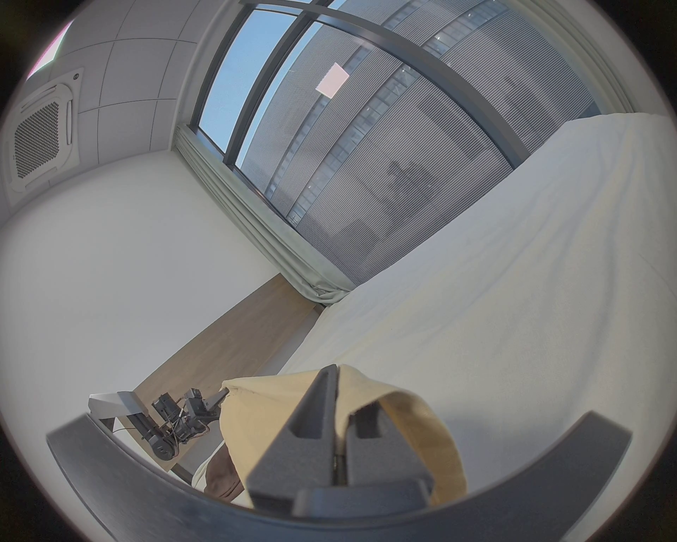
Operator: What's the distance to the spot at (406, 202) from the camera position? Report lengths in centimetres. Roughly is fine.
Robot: approx. 102 centimetres
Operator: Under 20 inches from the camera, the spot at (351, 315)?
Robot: no
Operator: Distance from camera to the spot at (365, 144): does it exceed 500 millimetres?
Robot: yes
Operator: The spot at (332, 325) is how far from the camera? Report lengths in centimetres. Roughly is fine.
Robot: approx. 96 centimetres
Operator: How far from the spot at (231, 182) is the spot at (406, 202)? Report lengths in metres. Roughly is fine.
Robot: approx. 1.30 metres
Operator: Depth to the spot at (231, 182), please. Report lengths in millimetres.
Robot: approx. 1248 millimetres
